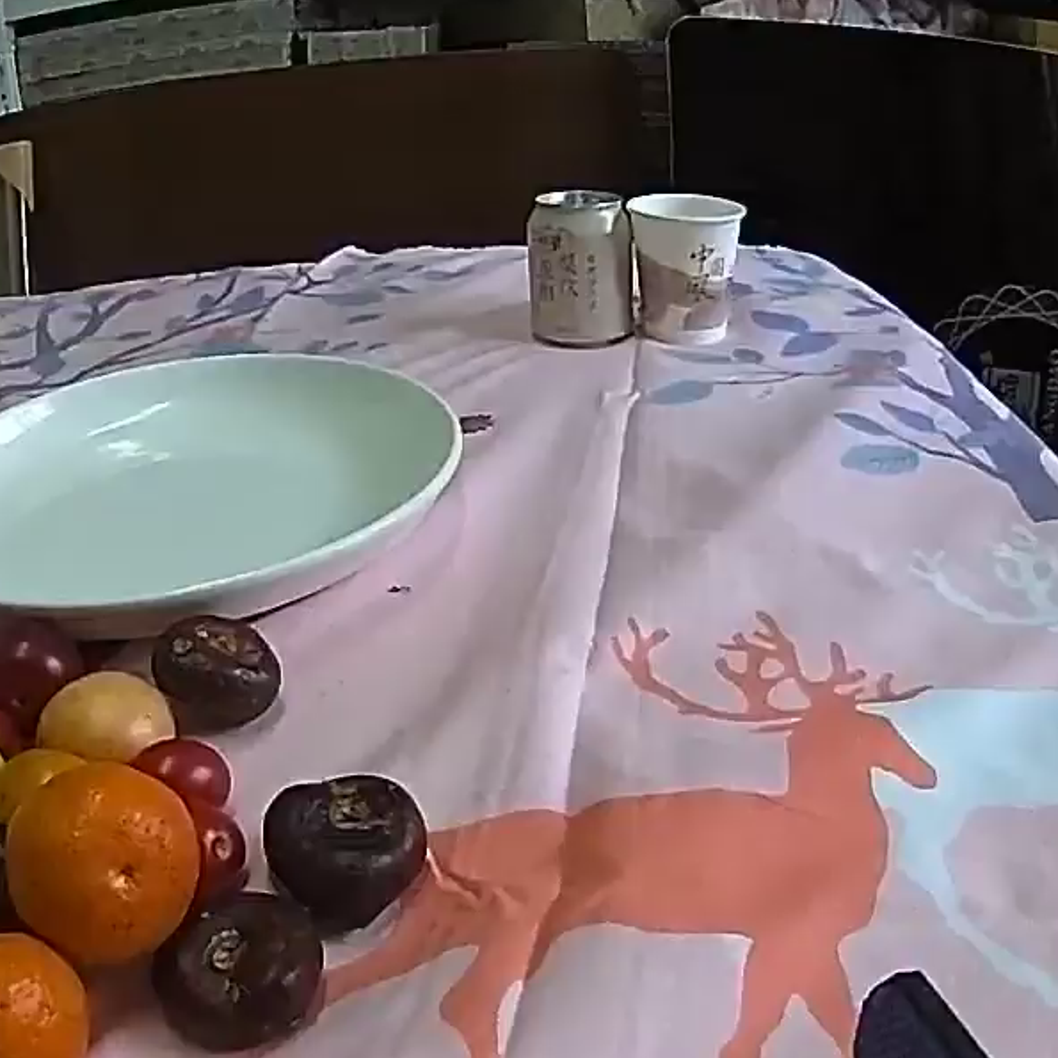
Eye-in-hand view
Q: Starting at the camera, which would the arm touch after the shorter straight move, the paper cup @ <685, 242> or the dark fruit @ <349, 836>? Format: JSON
A: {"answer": "the dark fruit"}
Q: To widen the gap between the paper cup and the orange @ <104, 845> by moving only the orange @ <104, 845>, should it be shoved right or left in the image? Format: JSON
A: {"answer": "left"}
Q: Pulling the white oval plate @ <112, 507> toward the side edge of the photo it's farthest from: left or right? Format: JSON
A: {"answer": "right"}
Q: If this image were projected onto a thin screen and watched from in front of the screen, would the paper cup appear to the left or right of the dark fruit @ <349, 836>? Format: JSON
A: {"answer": "right"}
Q: If tape were laid horizontally from the left edge of the picture, which would it reach using less tape, the dark fruit @ <349, 836> or the orange @ <104, 845>? Format: JSON
A: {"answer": "the orange"}
